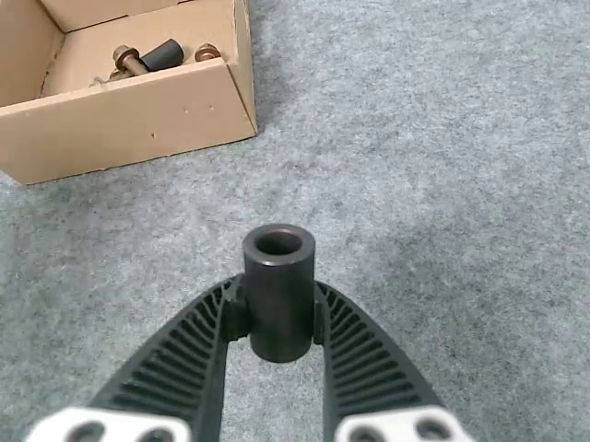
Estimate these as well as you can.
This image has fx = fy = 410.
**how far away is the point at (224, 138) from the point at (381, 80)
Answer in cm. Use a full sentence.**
The point at (381, 80) and the point at (224, 138) sit about 12.2 centimeters from each other.

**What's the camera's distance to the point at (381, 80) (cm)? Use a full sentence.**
The estimated depth of the point at (381, 80) from the camera is 30.5 centimeters.

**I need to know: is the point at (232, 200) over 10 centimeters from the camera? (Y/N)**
Y.

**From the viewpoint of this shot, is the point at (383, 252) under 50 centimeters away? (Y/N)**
Y.

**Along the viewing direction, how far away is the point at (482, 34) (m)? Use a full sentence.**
From the viewpoint of this photo, the point at (482, 34) is 0.309 meters away.

